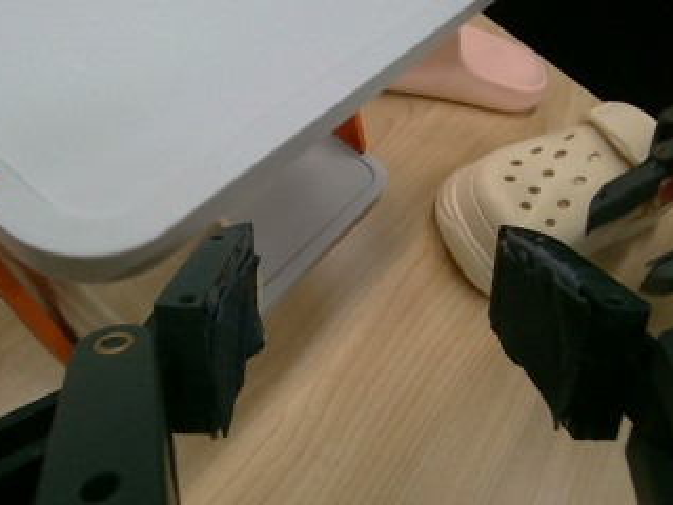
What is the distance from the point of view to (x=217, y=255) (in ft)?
0.299

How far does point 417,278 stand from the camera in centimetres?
32.1

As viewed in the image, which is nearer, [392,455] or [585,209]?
[392,455]

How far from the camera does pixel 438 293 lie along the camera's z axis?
1.048ft

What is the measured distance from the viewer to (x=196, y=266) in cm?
8.7

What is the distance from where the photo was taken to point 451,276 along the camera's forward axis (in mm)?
330

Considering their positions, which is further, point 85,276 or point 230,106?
point 230,106

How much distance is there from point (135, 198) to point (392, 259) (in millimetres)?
239

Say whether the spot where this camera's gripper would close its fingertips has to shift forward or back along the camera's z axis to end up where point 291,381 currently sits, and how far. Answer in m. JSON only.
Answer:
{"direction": "forward", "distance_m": 0.148}

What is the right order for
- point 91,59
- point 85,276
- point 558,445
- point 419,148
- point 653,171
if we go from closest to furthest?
point 85,276 < point 91,59 < point 653,171 < point 558,445 < point 419,148

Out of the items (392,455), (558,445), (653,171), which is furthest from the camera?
(558,445)

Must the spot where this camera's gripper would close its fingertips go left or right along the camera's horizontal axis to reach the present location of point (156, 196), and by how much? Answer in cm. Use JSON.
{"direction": "left", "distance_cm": 4.8}

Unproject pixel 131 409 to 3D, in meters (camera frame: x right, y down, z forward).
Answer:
(-0.026, 0.020, 0.057)

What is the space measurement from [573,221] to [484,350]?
0.334ft

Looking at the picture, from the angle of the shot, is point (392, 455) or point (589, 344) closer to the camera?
point (589, 344)

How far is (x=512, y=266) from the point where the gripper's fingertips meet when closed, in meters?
0.032

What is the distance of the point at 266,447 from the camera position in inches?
9.40

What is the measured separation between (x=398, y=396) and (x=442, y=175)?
0.191 m

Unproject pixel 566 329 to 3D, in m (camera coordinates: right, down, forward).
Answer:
(0.040, 0.013, 0.079)

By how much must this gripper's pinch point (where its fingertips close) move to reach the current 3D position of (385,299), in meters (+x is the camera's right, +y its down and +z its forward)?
(0.024, 0.029, 0.193)

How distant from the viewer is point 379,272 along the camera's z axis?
31.4 cm

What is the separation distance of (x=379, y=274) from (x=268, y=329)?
0.286 ft

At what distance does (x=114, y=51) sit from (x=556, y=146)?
303mm

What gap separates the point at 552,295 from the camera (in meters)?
0.083

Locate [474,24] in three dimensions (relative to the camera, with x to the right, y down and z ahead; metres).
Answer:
(0.156, -0.258, 0.516)

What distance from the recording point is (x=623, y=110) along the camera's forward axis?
0.320m

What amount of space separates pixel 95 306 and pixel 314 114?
0.127m
